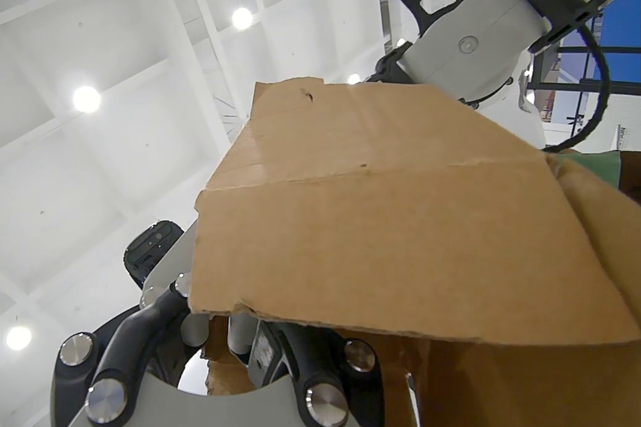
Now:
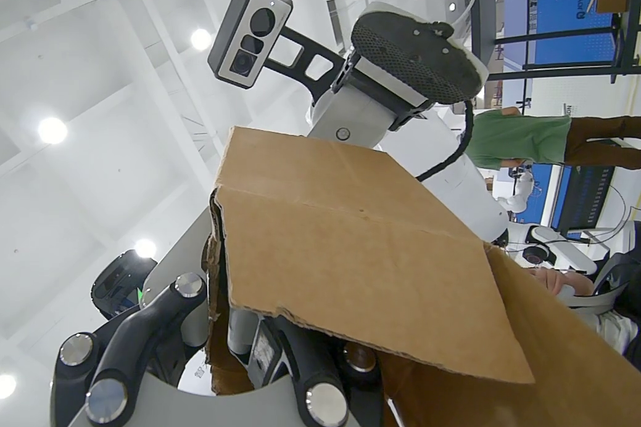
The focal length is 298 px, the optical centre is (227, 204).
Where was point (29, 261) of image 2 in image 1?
[54, 223]
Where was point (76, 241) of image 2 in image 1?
[100, 209]
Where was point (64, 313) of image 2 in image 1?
[82, 277]
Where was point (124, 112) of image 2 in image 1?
[158, 87]
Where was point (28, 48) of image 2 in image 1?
[70, 15]
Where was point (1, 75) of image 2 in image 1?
[43, 39]
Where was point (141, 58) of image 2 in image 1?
[179, 34]
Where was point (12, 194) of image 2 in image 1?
[43, 157]
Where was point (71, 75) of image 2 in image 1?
[110, 45]
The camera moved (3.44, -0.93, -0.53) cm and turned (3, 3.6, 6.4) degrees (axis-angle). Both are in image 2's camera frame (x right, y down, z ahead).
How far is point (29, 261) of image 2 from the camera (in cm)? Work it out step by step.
Match in image 1: (54, 223)
Lens distortion: small
With the camera's turn undone = (54, 223) rotated by (-3, -3.6, -6.4) degrees = (31, 261)
Parallax in x = 31 - 29 = 2 px, too small to triangulate
Estimated depth ≈ 358.5 cm
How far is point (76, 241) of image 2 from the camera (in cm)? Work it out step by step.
Match in image 1: (100, 209)
Lens distortion: small
With the camera's turn undone = (100, 209) rotated by (-3, -3.6, -6.4) degrees = (79, 241)
Parallax in x = 79 - 76 = 3 px, too small to triangulate
Estimated depth ≈ 369.5 cm
